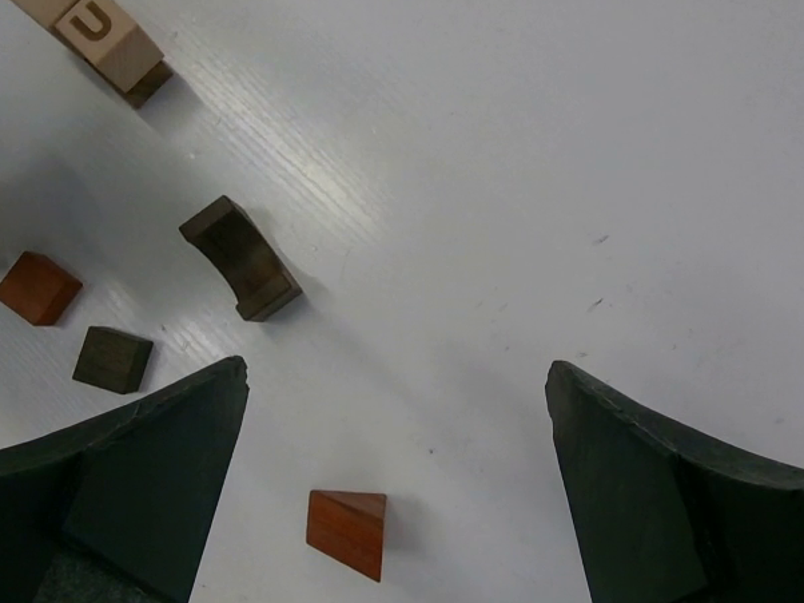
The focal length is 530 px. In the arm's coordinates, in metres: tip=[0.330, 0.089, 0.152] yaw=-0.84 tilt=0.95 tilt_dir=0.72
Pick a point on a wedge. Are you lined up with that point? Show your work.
Wedge: pixel (346, 530)
Going straight down, the gripper lands at: (405, 359)
Gap right in the picture ≈ -0.029 m
Gap up in the picture ≈ -0.084 m
Picture right, in the arm's axes = (cos(yaw), sin(yaw)) = (cos(-0.84), sin(-0.84)) = (0.667, -0.745)
Picture up, in the arm's axes = (-sin(yaw), cos(yaw)) = (0.745, 0.667)
Move = gap right * picture right + gap up * picture up = -0.029 * (0.667, -0.745) + (-0.084) * (0.745, 0.667) = (-0.082, -0.034) m
Goal = tip + move = (0.330, 0.089) + (-0.082, -0.034) = (0.248, 0.055) m
Length of the move = sqrt((-0.082)^2 + (-0.034)^2) = 0.089 m
Lined up (within 0.02 m)? 0.089 >= 0.02, so no
